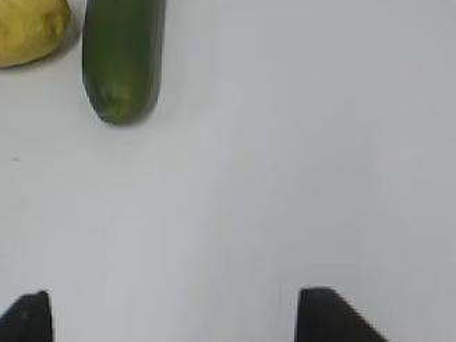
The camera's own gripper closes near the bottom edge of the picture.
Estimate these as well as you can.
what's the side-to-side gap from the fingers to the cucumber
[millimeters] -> 23 millimetres left to line up with the cucumber.
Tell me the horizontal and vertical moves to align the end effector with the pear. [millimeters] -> Move 92 millimetres left and 5 millimetres up.
